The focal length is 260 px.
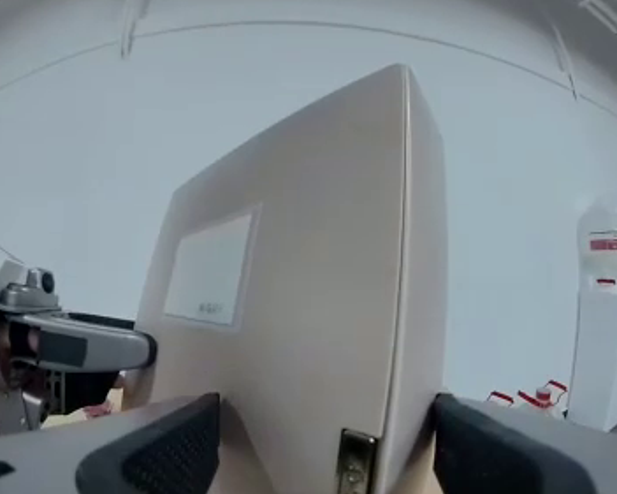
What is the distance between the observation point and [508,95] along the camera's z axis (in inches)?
41.76

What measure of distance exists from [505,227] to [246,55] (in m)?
1.317

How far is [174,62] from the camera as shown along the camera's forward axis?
92.0cm

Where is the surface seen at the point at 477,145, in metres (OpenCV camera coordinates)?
(0.742, -0.467, 1.015)

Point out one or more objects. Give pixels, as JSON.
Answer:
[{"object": "box", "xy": [310, 268]}]

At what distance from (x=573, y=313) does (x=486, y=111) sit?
3.882 feet

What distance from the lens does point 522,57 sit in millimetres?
1102

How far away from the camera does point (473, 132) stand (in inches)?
40.05

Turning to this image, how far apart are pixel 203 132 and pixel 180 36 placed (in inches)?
20.41

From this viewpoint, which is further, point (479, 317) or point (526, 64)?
point (526, 64)

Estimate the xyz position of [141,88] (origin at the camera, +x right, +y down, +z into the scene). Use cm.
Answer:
(-67.4, -63.6, 90.1)

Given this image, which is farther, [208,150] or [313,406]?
[208,150]

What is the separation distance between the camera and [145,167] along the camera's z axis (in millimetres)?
883

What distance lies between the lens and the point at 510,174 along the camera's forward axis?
102.4 centimetres

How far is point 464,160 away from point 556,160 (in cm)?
67.8

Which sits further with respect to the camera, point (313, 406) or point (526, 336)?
point (526, 336)

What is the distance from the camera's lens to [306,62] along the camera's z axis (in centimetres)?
96.5

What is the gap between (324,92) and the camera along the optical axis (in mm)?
960
